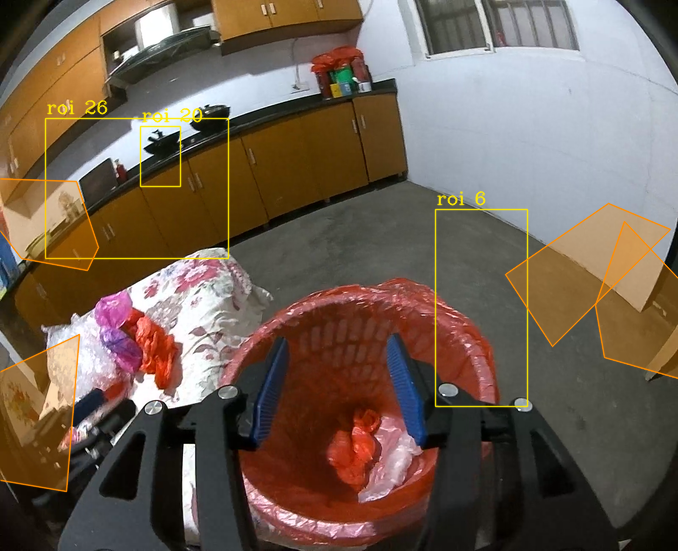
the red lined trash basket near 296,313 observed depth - 32.5 cm.
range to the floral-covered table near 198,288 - 42.6 cm.
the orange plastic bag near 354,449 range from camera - 35.7 cm.
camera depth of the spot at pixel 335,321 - 34.0 cm.
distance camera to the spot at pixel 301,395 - 34.0 cm.
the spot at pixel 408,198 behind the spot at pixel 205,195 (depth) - 25.0 cm.
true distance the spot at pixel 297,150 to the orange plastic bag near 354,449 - 167.6 cm.
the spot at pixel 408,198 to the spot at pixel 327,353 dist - 160.6 cm.
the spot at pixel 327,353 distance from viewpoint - 35.4 cm.
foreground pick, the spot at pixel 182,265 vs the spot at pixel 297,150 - The spot at pixel 182,265.
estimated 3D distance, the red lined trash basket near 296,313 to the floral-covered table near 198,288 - 22.5 cm.
